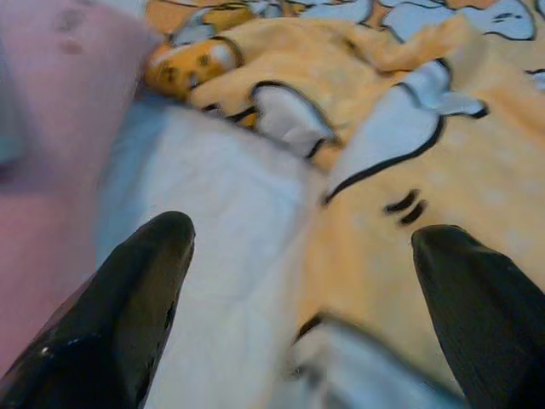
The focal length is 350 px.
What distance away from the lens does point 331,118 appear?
0.298 meters

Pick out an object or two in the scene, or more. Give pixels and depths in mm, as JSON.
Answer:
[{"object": "white sheet", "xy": [222, 222], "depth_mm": 245}]

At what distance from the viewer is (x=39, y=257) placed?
18.0 centimetres

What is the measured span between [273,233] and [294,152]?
0.085 meters

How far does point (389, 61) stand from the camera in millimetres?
348

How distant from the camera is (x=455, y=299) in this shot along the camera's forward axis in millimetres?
80

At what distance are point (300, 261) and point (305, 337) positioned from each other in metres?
0.051

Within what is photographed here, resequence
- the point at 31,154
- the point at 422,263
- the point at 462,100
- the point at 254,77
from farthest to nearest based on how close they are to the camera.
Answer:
1. the point at 254,77
2. the point at 462,100
3. the point at 31,154
4. the point at 422,263

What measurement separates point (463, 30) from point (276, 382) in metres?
0.311

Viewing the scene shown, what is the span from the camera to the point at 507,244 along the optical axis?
186mm

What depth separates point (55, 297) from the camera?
0.586 ft

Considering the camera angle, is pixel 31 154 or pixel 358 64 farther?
pixel 358 64

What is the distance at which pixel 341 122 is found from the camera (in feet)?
0.974

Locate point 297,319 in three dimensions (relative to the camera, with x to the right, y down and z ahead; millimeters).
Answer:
(14, 66, 203)

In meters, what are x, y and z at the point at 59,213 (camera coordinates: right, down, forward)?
(-0.122, 0.004, 0.195)

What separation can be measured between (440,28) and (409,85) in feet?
0.293

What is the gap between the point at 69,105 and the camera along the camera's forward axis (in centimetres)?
23.5

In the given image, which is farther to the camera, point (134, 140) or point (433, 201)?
point (134, 140)
